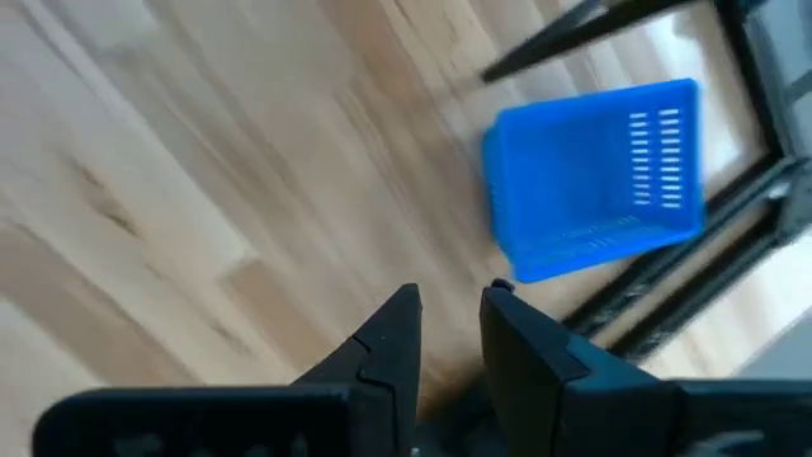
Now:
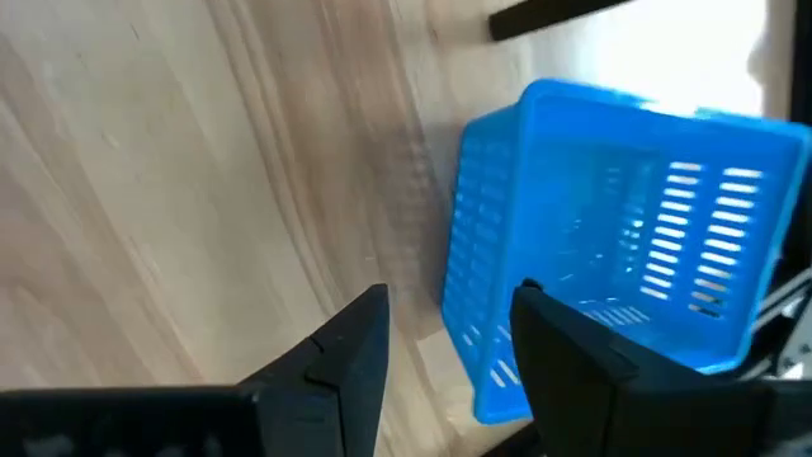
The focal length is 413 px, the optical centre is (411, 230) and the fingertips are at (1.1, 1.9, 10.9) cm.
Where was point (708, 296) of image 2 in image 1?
[671, 194]
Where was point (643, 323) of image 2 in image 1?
[634, 222]
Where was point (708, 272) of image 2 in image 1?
[667, 179]
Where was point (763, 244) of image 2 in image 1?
[690, 153]
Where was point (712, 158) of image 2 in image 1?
[646, 108]
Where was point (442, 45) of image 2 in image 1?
[460, 96]
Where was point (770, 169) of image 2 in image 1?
[682, 106]
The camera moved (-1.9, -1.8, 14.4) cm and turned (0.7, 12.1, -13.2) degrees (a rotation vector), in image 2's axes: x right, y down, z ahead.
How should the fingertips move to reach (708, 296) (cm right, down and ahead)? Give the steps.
Same point in image 1: (671, 194)
Lens distortion: small
Without the rotation = (671, 194) rotated by (-0.7, -12.1, 13.2) degrees = (563, 247)
Disparity in x = 563 - 708 = -145 px
Pixels from centre = 563 - 411 = 152 px
Depth = (focal length * move right - pixels from centre * move ahead) / disparity = (413 * (-1.9) - 152 * 14.4) / (-145) = (-784.7 - 2188.8) / (-145) = -2973.5 / (-145) = 20.5 cm
Right of the camera: about 14.9 cm
Down from the camera: about 3.4 cm
Offset = (right, down, depth) - fingertips = (14.9, 3.4, 20.5) - (1.1, 1.9, 10.9) = (13.8, 1.5, 9.6) cm
Between the fingers? no
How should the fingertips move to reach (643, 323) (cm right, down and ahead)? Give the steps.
Same point in image 1: (634, 222)
Lens distortion: small
Without the rotation = (634, 222) rotated by (-0.7, -12.1, 13.2) degrees = (528, 265)
Disparity in x = 528 - 643 = -115 px
Pixels from centre = 528 - 411 = 117 px
Depth = (focal length * move right - pixels from centre * move ahead) / disparity = (413 * (-1.9) - 117 * 14.4) / (-115) = (-784.7 - 1684.8) / (-115) = -2469.5 / (-115) = 21.5 cm
Right of the camera: about 12.3 cm
Down from the camera: about 4.9 cm
Offset = (right, down, depth) - fingertips = (12.3, 4.9, 21.5) - (1.1, 1.9, 10.9) = (11.2, 3.0, 10.6) cm
Between the fingers? no
